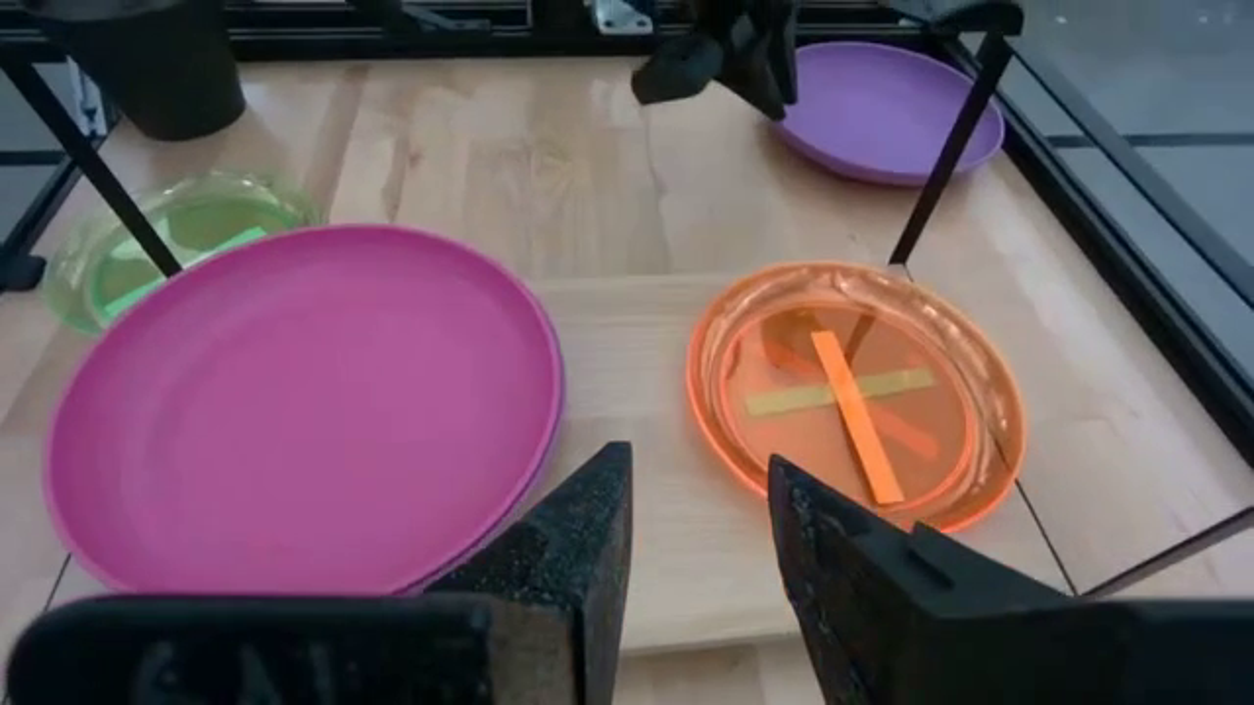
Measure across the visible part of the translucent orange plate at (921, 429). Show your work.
Physical span ≈ 15.2 cm
Edges: (688, 352), (1024, 428)
Span in the image = √((1024 − 688)² + (428 − 352)²) = 344 px
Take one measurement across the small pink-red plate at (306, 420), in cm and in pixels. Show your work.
Physical span ≈ 19.2 cm
Edges: (62, 406), (560, 412)
Span in the image = √((560 − 62)² + (412 − 406)²) = 498 px
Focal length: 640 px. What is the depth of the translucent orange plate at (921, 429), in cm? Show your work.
Distance = focal length × physical span ÷ span in the image = 640 × 15.2 ÷ 344 = 28.3 cm
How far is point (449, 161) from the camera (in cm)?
47.1
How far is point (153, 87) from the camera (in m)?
0.434
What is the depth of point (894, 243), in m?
0.438
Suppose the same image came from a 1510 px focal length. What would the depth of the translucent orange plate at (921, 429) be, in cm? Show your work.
Distance = focal length × physical span ÷ span in the image = 1510 × 15.2 ÷ 344 = 66.7 cm
